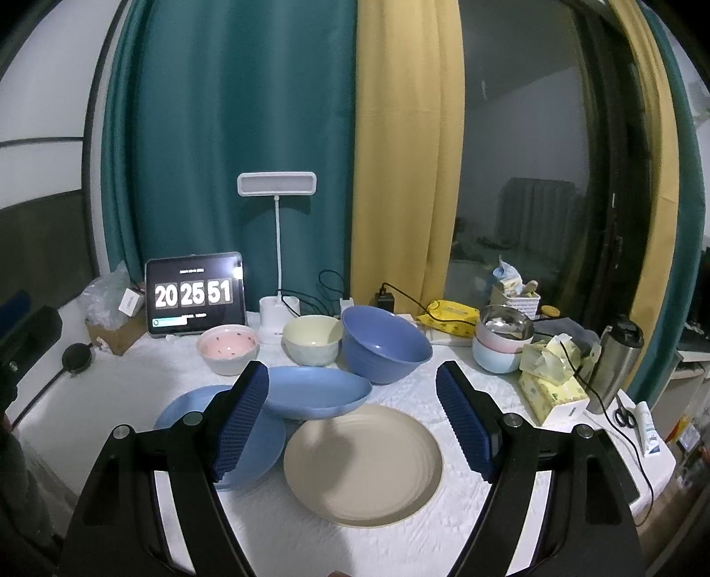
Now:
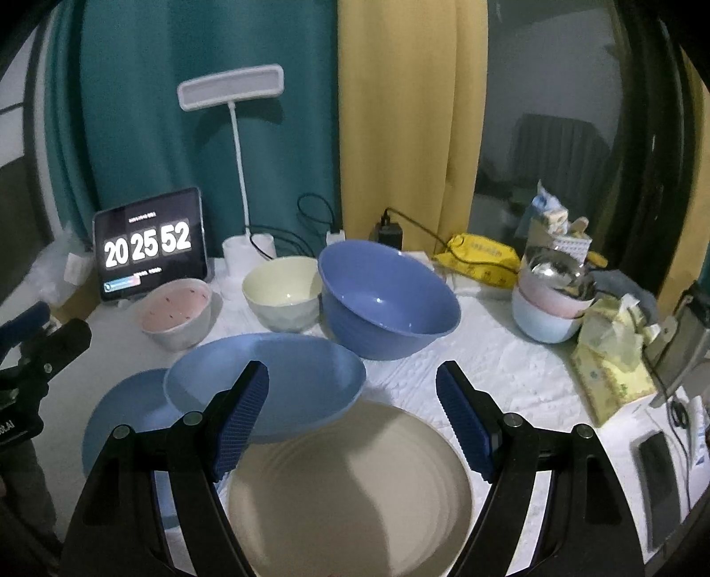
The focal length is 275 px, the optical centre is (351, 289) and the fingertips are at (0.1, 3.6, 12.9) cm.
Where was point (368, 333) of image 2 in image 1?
[373, 361]
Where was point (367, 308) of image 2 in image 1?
[372, 344]
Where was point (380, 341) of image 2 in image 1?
[380, 367]
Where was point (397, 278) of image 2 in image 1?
[392, 329]
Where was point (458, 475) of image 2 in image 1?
[435, 451]
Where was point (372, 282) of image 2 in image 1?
[376, 330]
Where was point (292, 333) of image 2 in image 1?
[317, 367]
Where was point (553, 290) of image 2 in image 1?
[501, 335]
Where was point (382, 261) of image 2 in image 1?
[382, 318]
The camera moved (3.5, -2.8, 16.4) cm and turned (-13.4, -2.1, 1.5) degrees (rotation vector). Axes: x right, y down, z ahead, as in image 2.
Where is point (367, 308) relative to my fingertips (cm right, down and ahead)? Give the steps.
Same point in image 1: (372, 344)
Lens distortion: too large to triangulate
Depth by eye ≈ 35.0 cm
Right of the camera = (x - centre x) * depth / focal length = (367 - 351) * 35.0 / 275 = 2.0 cm
Down from the camera = (y - centre y) * depth / focal length = (308 - 289) * 35.0 / 275 = 2.4 cm
Offset = (right, down, depth) - fingertips = (2.0, 2.4, 35.0) - (0.1, 3.6, 12.9) = (1.9, -1.2, 22.1) cm
Between the fingers? no
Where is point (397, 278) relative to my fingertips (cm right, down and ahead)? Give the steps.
Same point in image 1: (392, 329)
Lens distortion: too large to triangulate
Depth by eye ≈ 35.2 cm
Right of the camera = (x - centre x) * depth / focal length = (397 - 351) * 35.2 / 275 = 5.9 cm
Down from the camera = (y - centre y) * depth / focal length = (278 - 289) * 35.2 / 275 = -1.4 cm
Offset = (right, down, depth) - fingertips = (5.9, -1.4, 35.2) - (0.1, 3.6, 12.9) = (5.8, -5.0, 22.3) cm
Between the fingers? no
